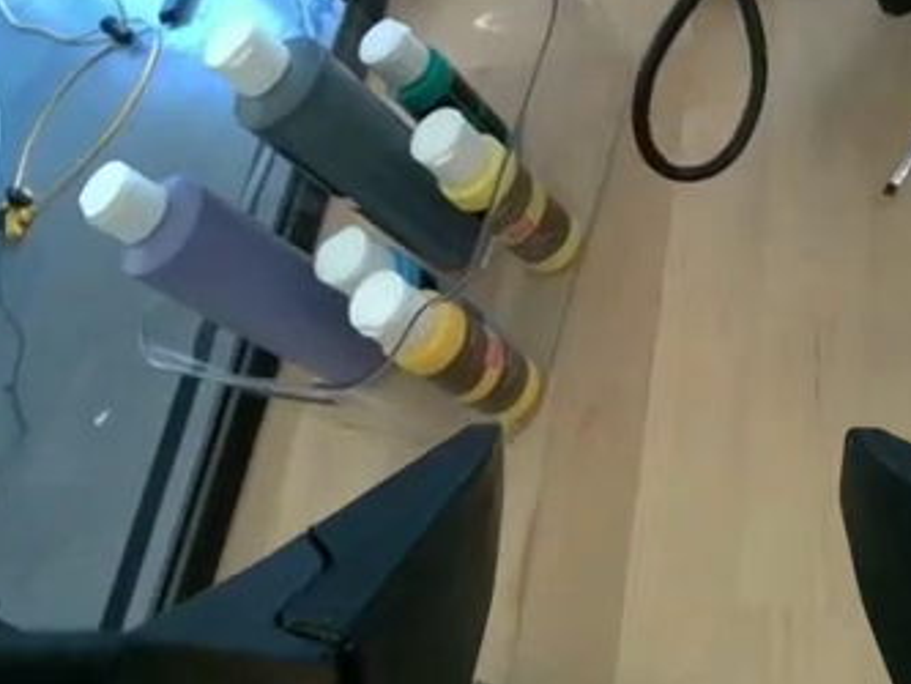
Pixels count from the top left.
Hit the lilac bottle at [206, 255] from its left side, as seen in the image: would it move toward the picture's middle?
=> Yes
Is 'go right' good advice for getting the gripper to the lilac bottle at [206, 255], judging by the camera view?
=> No
